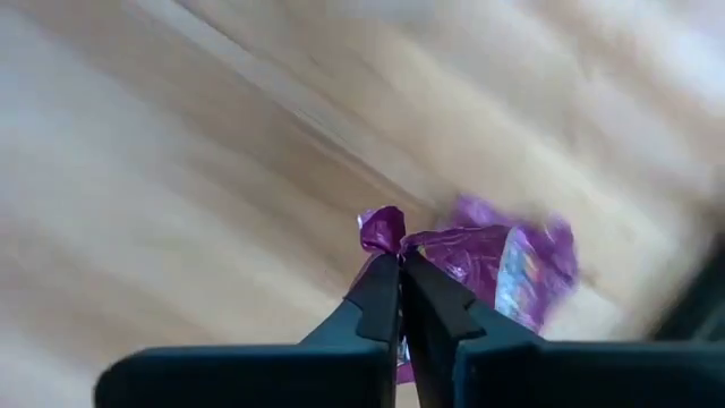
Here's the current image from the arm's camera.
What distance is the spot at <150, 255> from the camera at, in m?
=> 0.169 metres
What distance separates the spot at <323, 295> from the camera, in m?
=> 0.180 metres
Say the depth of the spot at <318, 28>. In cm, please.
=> 16.1 centimetres
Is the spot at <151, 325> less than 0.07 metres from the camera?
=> no
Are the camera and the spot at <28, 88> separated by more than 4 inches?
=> yes
